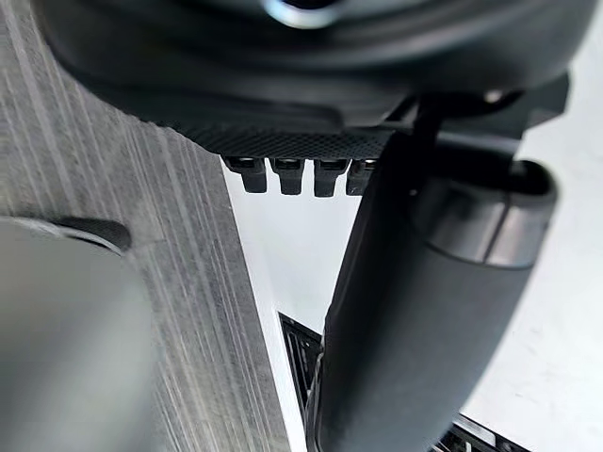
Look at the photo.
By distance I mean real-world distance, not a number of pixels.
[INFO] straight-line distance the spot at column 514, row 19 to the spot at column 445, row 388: 6 centimetres.
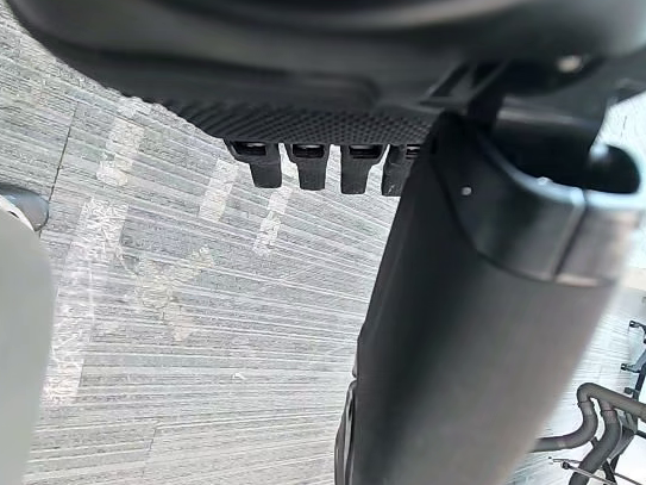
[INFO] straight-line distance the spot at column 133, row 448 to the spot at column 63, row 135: 53 centimetres.
